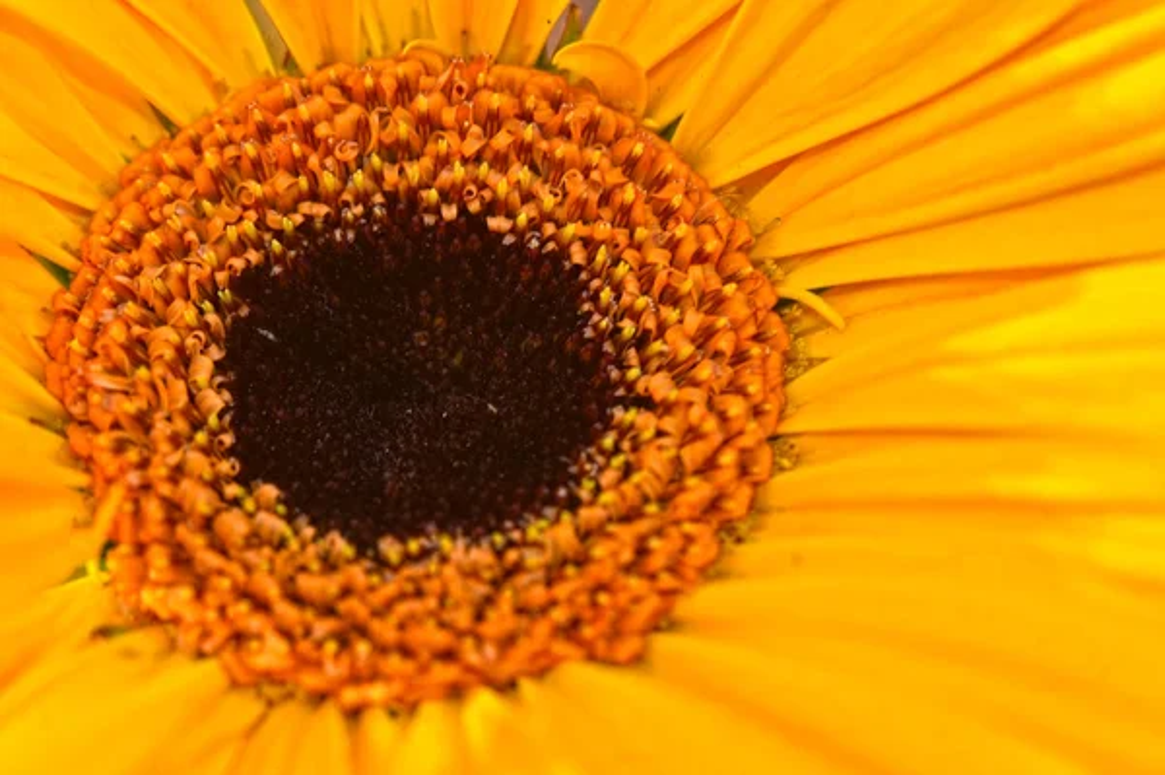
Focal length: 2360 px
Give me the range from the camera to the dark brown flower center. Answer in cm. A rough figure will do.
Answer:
10 centimeters
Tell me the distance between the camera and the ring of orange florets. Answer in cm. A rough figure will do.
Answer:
10 centimeters
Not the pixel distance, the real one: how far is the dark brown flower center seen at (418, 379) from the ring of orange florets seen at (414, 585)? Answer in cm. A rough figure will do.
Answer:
1 centimeter
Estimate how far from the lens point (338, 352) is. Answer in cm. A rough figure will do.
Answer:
10 centimeters
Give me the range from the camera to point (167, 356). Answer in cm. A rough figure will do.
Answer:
10 centimeters
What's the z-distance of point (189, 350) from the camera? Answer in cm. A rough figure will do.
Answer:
10 centimeters
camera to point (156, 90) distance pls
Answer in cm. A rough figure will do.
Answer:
10 centimeters
